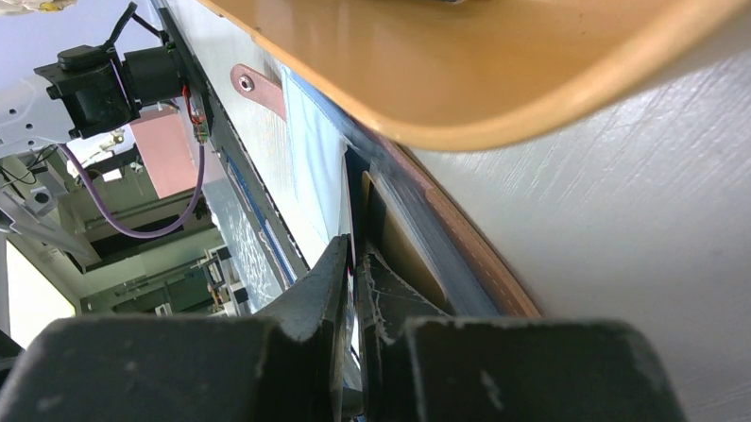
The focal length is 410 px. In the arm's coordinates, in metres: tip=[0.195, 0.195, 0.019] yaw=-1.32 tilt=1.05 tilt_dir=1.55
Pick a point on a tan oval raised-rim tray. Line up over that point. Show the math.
Tan oval raised-rim tray: at (468, 76)
Spot straight below the gripper: (386, 228)
Gap right in the image ≈ 0.051 m
Gap up in the image ≈ 0.081 m
Image right, in the arm's axes = (cos(yaw), sin(yaw)) = (cos(-1.32), sin(-1.32)) = (0.248, -0.969)
Image up, in the arm's axes = (-sin(yaw), cos(yaw)) = (0.969, 0.248)
Move = gap right × image right + gap up × image up = 0.051 × (0.248, -0.969) + 0.081 × (0.969, 0.248) = (0.091, -0.029) m
New position = tip + move = (0.195, 0.195) + (0.091, -0.029) = (0.286, 0.166) m
Distance to move = √(0.091² + (-0.029)²) = 0.096 m
Lined up before the move (within 0.02 m)? 0.096 ≥ 0.02, so no
